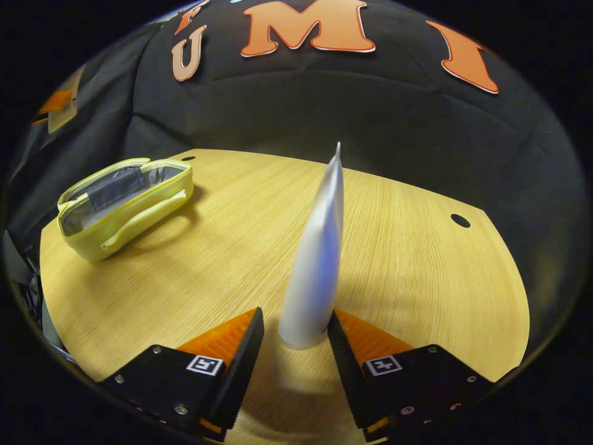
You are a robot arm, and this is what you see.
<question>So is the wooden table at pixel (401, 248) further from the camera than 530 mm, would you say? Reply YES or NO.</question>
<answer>NO</answer>
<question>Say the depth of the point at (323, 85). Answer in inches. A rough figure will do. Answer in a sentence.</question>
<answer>The depth of the point at (323, 85) is 15 in.</answer>
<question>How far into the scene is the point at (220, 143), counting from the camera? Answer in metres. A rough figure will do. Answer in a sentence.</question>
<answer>Looking through the camera, the point at (220, 143) is about 0.65 m away.</answer>
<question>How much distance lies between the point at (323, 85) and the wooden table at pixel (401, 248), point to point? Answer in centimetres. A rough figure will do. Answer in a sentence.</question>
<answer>The vector from the point at (323, 85) to the wooden table at pixel (401, 248) has a length of 45 cm.</answer>
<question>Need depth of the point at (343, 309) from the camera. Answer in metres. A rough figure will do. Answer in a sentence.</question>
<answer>Along the camera's viewing axis, the point at (343, 309) is 0.19 m out.</answer>
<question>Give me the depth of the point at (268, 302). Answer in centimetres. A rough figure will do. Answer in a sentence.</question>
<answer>The z-distance from the camera to the point at (268, 302) is 20 cm.</answer>
